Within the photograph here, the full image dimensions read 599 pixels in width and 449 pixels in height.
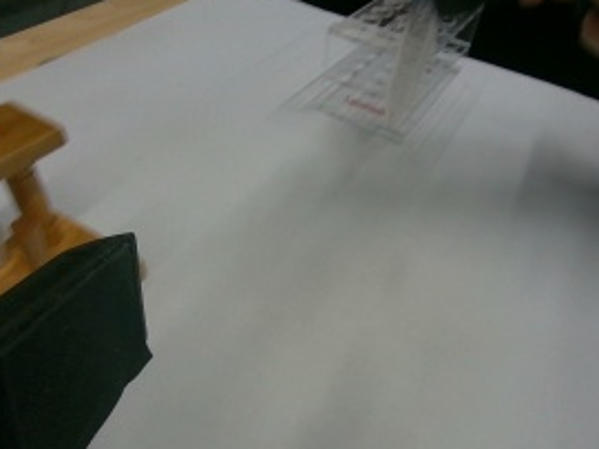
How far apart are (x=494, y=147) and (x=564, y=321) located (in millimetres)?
176

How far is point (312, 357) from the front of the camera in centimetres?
24.5

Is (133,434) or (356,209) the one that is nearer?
(133,434)

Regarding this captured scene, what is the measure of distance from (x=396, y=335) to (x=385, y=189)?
4.87 inches

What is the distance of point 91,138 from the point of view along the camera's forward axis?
0.357m

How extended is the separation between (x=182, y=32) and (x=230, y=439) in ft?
1.340

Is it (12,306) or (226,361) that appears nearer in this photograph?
(12,306)

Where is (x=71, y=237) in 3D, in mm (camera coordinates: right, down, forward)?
(-123, 7, 269)

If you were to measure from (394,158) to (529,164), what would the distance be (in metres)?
0.114

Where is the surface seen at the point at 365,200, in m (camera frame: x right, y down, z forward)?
(0.047, -0.017, 0.336)

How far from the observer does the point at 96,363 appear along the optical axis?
0.244 ft

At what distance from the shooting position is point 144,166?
340 mm

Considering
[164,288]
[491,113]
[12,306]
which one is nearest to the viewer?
[12,306]

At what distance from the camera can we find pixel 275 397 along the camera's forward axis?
229 millimetres

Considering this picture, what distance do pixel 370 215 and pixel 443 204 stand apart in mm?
58

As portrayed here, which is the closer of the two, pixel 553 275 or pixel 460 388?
pixel 460 388

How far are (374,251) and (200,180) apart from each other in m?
0.129

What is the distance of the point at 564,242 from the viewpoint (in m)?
0.320

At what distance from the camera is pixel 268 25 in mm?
523

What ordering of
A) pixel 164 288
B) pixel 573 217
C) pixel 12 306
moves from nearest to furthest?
pixel 12 306
pixel 164 288
pixel 573 217

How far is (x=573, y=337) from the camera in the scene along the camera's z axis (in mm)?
265

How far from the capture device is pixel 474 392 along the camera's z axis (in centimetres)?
23.7

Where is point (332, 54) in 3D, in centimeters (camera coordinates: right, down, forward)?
(3.4, -17.2, 48.7)
